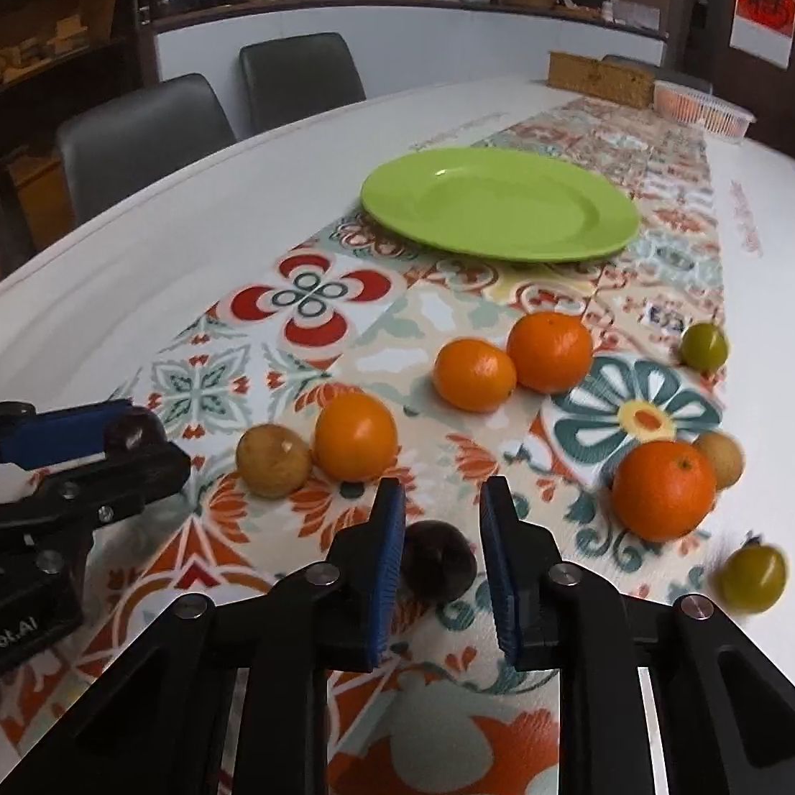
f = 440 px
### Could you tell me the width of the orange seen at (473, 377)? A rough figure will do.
approximately 34 mm

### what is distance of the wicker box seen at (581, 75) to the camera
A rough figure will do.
approximately 854 mm

